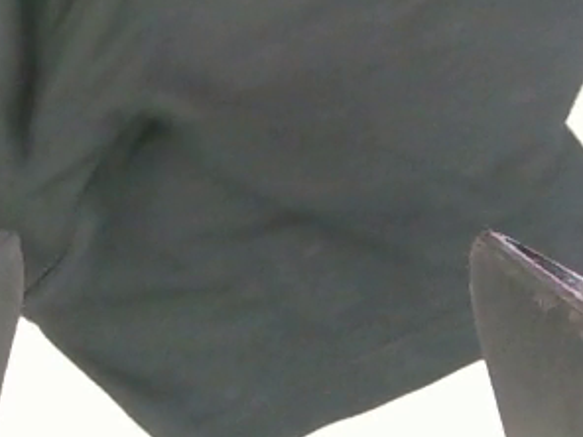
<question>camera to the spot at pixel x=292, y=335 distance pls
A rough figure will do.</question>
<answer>About 10 inches.</answer>
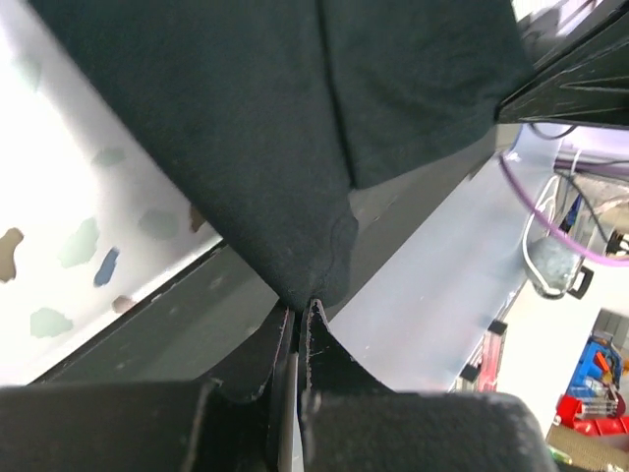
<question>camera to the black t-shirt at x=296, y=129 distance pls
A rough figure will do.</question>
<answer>About 8 inches.</answer>
